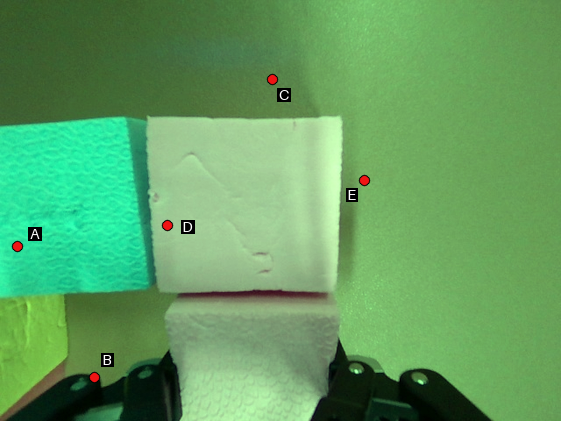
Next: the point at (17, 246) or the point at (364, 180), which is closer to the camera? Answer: The point at (17, 246).
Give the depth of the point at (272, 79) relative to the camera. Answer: About 165 mm.
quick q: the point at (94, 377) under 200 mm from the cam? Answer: Yes.
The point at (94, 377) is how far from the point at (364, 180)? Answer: About 138 mm.
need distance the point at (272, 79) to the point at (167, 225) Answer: About 92 mm.
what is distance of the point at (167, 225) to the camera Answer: About 114 mm.
